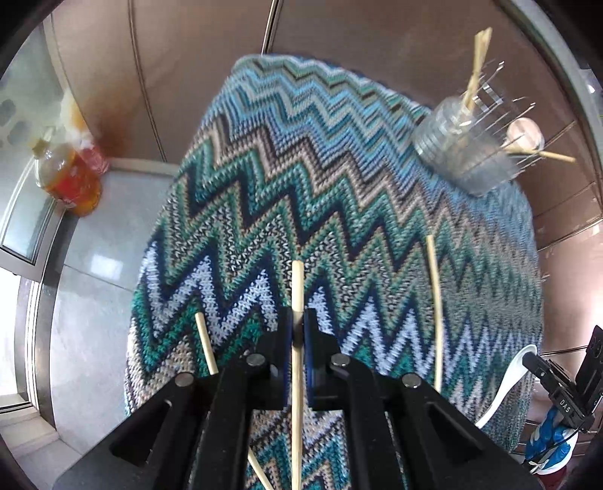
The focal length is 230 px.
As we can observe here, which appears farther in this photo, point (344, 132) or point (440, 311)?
point (344, 132)

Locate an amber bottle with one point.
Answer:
(65, 176)

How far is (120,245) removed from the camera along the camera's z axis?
1.820 ft

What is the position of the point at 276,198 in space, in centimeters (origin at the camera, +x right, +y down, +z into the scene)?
(-1.7, -4.3, 17.6)

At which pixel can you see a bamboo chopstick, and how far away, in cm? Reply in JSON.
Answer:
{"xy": [297, 286], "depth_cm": 12.6}

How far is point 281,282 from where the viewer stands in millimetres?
160

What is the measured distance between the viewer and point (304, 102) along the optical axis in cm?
22.0

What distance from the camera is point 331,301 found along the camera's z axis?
0.539 ft

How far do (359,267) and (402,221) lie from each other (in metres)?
0.07

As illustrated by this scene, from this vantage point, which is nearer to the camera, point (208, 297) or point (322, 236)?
point (208, 297)

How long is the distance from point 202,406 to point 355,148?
0.24 metres

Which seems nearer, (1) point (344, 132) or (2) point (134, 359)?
(2) point (134, 359)

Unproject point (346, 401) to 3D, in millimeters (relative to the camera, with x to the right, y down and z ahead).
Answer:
(16, 49, 64)

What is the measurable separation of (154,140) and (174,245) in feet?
1.71

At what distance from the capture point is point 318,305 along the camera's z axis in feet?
0.53

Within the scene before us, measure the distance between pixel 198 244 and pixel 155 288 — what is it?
0.04 meters

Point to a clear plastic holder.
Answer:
(467, 147)

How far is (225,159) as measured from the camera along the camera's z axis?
16.9cm

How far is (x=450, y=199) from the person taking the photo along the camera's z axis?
23.2 centimetres

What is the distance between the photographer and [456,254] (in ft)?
0.69

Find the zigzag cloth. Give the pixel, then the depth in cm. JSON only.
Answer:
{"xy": [339, 196], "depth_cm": 19.1}
